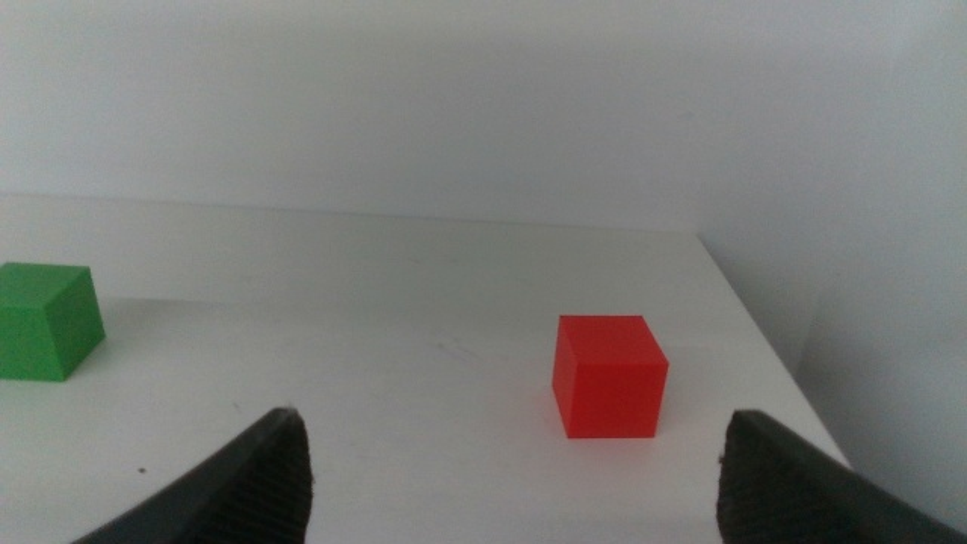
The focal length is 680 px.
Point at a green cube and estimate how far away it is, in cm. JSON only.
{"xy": [52, 325], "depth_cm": 38.6}
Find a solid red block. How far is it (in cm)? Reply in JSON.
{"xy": [609, 357], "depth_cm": 35.6}
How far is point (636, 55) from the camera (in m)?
0.592
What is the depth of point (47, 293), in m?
0.390
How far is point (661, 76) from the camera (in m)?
0.601
